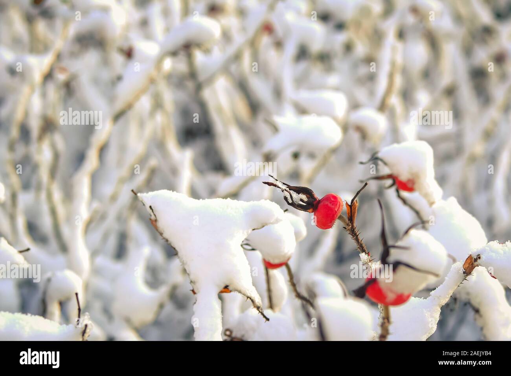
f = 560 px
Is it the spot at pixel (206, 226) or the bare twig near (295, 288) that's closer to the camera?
the spot at pixel (206, 226)
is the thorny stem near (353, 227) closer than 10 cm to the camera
nope
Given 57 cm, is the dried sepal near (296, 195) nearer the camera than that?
yep
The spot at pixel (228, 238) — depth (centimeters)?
25.9 cm
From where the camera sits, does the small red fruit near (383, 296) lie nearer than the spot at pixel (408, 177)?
yep
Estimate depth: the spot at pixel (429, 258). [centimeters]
24.1 cm
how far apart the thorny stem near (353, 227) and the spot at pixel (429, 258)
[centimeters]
3.7 cm
